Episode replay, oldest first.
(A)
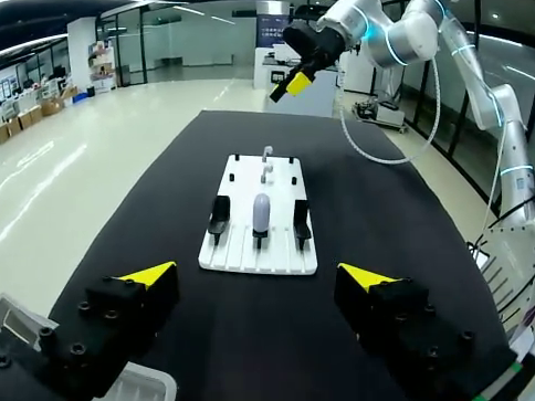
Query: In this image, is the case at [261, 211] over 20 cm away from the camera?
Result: yes
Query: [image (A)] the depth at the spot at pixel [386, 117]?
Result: 262.9 cm
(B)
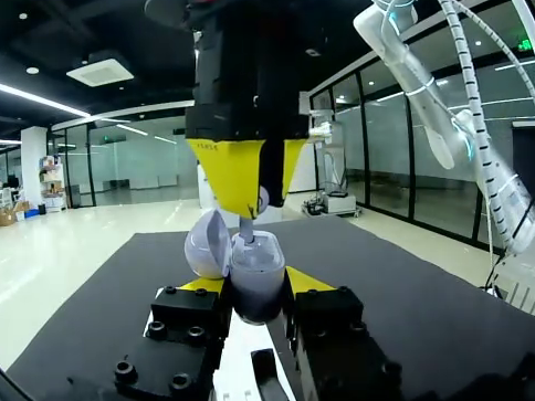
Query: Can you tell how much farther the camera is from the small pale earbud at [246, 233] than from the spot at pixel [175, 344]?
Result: 5.0 cm
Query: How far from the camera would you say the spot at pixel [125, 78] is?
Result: 280.3 cm
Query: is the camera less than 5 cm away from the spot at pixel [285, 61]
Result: no
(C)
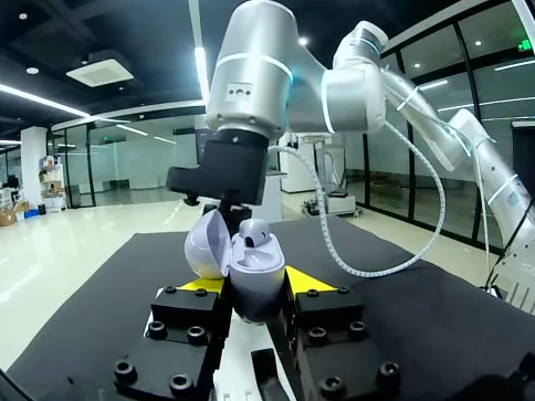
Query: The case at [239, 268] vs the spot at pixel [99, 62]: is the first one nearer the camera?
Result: yes
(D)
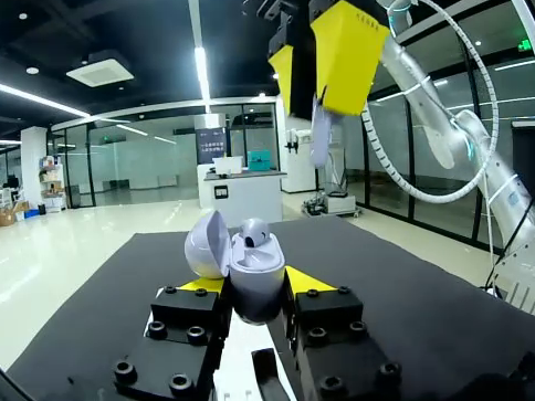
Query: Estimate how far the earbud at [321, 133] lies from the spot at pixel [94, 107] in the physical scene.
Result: 560.2 cm
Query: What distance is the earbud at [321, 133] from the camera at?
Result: 8.5 cm
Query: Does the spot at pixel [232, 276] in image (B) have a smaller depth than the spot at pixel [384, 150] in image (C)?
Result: yes
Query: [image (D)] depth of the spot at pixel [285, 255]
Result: 49.8 cm
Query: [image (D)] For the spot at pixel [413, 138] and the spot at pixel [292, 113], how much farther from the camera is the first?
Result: 232.8 cm
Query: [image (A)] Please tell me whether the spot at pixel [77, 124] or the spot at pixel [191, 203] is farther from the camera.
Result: the spot at pixel [77, 124]
